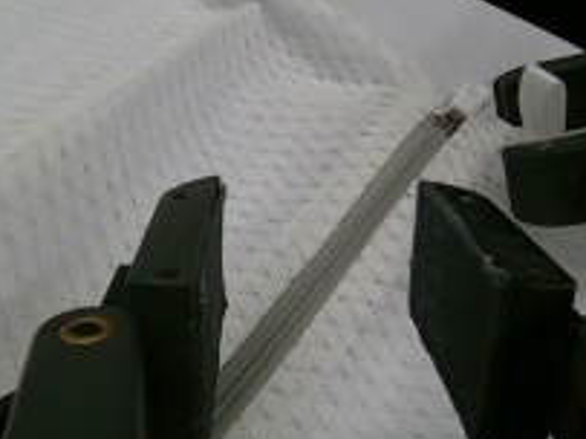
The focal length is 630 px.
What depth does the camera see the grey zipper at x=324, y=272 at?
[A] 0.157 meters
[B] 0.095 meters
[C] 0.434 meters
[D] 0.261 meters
A
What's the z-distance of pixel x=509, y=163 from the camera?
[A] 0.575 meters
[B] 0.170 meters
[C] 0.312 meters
B
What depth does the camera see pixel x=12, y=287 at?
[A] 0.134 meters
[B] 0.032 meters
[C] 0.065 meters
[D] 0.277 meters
A
